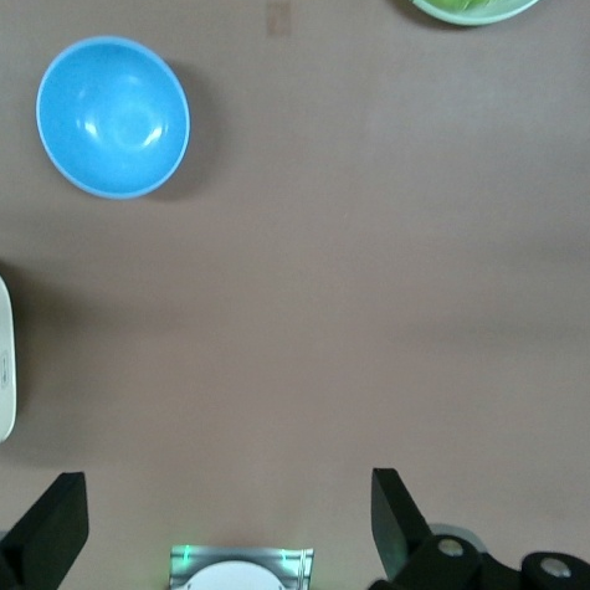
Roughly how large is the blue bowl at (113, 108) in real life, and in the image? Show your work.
Real size ≈ 13.5 cm
Edge pixels: (59, 170), (166, 64)
Apparent size = √((166 - 59)² + (170 - 64)²) = 151 px
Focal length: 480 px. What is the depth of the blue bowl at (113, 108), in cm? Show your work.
Depth = focal length · real size / apparent size = 480 · 13.5 / 151 = 42.9 cm
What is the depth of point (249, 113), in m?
0.482
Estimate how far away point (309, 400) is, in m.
0.587
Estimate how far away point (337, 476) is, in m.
0.624
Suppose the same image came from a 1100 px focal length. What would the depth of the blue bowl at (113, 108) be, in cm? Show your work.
Depth = focal length · real size / apparent size = 1100 · 13.5 / 151 = 98.3 cm
